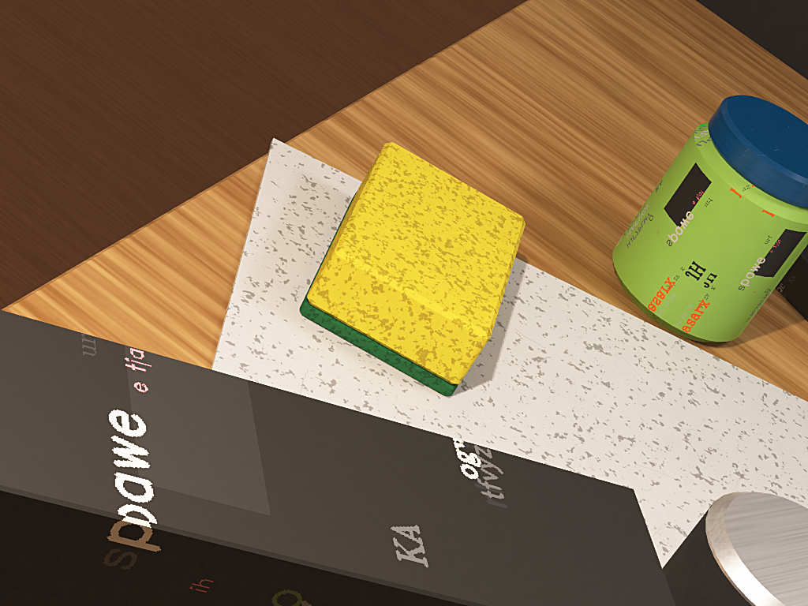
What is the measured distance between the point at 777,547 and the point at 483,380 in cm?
24.9

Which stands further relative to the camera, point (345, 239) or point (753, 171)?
point (753, 171)

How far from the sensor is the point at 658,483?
893 mm

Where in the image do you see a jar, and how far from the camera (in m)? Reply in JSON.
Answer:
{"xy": [720, 222], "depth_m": 0.970}

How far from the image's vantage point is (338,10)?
277.2 centimetres

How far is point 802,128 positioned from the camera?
1.003 m

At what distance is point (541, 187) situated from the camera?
3.464ft

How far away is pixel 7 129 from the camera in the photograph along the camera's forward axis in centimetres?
218.3

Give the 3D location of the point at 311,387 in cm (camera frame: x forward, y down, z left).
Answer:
(82.4, 3.2, 3.6)

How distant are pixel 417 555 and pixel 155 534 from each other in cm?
6.9

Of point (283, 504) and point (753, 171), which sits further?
point (753, 171)

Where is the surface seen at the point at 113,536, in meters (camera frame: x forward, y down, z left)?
(0.477, 0.052, 0.064)

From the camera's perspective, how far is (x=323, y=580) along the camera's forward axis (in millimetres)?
498

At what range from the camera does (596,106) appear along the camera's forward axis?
1.163 m

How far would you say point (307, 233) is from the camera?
911mm

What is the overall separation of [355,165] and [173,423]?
482 mm

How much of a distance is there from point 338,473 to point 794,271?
604 mm

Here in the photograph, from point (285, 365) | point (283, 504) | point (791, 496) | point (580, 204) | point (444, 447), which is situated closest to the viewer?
point (283, 504)
